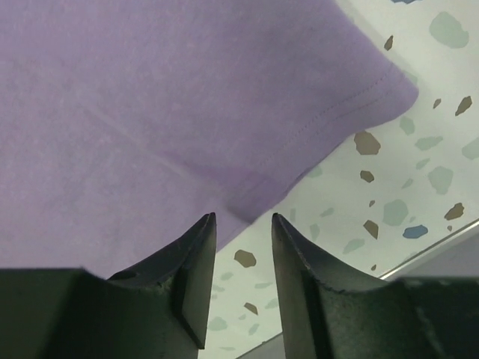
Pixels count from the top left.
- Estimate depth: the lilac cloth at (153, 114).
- 6.2 in
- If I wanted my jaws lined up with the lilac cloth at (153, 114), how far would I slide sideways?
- Left 1.9 in
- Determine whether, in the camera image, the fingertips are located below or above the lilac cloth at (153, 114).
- Below
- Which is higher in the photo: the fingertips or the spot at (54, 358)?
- The fingertips
